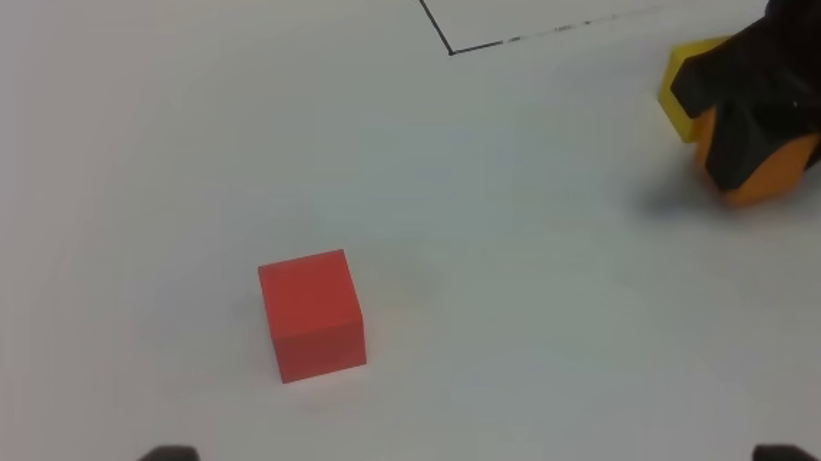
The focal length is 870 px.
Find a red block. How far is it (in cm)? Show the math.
Location: (310, 292)
Opposite edges: (301, 257), (327, 372)
Size in the image = sqrt((327 - 301)^2 + (372 - 257)^2) = 118 px
Physical size: about 5.4 cm
Distance from the camera = focal length * physical size / size in the image = 870 * 5.4 / 118 = 39.8 cm
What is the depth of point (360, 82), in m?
0.527
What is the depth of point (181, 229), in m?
0.456
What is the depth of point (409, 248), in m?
0.453
